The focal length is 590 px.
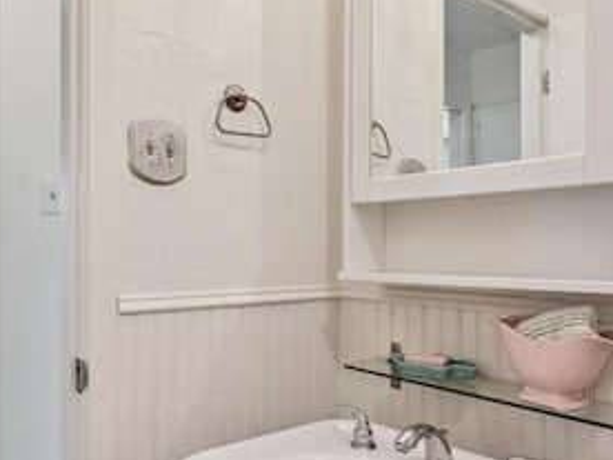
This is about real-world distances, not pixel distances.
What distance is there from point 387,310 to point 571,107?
0.59m

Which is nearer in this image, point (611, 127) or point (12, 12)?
point (611, 127)

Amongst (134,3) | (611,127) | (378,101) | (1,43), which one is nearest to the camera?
(611,127)

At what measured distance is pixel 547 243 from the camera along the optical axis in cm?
113

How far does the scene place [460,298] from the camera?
1.26 m

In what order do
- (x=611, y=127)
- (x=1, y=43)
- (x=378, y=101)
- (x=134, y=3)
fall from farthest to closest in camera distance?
1. (x=1, y=43)
2. (x=378, y=101)
3. (x=134, y=3)
4. (x=611, y=127)

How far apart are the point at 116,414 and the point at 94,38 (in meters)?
0.71

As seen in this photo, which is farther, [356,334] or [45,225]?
[45,225]

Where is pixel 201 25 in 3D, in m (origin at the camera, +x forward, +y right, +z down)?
(1.23, -0.23, -0.43)

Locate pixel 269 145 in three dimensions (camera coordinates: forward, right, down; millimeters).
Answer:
(1349, -90, -193)

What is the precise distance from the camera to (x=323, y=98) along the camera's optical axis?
4.77 ft

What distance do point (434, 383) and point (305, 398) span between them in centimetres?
37

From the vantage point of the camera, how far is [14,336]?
6.28 feet

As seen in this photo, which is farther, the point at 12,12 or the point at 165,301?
the point at 12,12

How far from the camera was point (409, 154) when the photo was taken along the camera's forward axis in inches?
50.8

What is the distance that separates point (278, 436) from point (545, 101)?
804 mm

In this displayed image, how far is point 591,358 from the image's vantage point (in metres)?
0.99

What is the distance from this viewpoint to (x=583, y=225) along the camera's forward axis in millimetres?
1085

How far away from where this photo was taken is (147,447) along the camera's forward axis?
114 cm

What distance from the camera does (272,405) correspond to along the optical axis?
1.34m

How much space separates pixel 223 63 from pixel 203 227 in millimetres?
358

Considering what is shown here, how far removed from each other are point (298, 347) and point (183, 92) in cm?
65

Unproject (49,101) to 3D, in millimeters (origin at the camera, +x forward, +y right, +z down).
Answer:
(2024, -915, -455)
